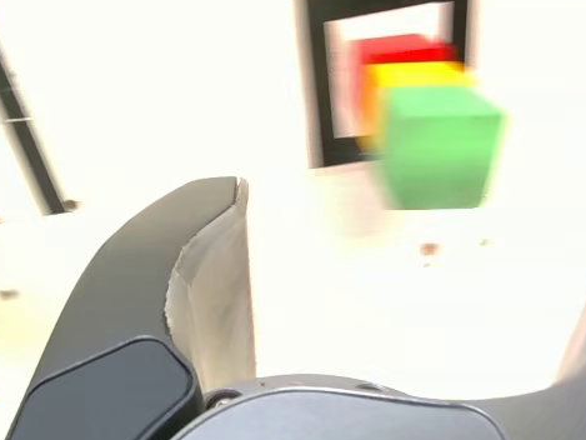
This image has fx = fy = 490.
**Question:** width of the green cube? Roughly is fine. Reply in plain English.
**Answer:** 4 centimetres, roughly.

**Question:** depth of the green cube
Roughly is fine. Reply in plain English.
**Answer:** The green cube sits about 18 centimetres away.

